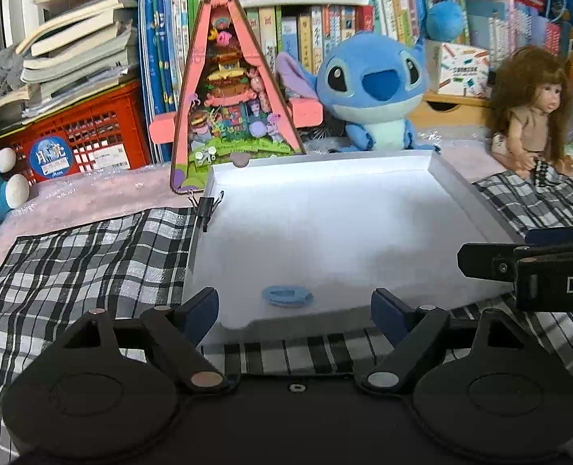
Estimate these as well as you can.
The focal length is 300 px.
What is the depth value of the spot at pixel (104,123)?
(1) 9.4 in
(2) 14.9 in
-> 2
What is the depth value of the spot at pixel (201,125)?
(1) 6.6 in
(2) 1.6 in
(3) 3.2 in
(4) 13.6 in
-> 4
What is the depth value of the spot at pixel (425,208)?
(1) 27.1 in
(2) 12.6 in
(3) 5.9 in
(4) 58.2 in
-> 2
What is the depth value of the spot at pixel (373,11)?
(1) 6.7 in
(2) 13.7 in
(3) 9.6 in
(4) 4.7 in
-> 2
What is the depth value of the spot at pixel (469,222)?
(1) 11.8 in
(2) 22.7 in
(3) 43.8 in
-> 1
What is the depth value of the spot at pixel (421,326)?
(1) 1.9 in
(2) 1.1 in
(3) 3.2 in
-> 3
